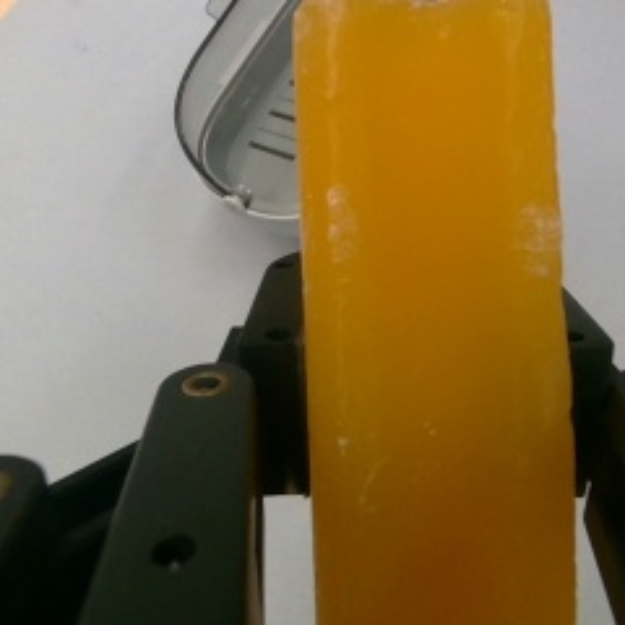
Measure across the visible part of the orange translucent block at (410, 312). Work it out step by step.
True span ≈ 3.5 cm
Opposite edges: (304, 317), (562, 307)
Apparent span = √((562 - 304)² + (317 - 307)²) = 258 px
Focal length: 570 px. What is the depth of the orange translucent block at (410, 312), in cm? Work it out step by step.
Distance from the camera = focal length · true span / apparent span = 570 · 3.5 / 258 = 7.7 cm
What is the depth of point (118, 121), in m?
0.278
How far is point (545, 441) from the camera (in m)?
0.075
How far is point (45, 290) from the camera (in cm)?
26.1
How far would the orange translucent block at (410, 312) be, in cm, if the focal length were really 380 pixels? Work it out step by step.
Distance from the camera = focal length · true span / apparent span = 380 · 3.5 / 258 = 5.2 cm
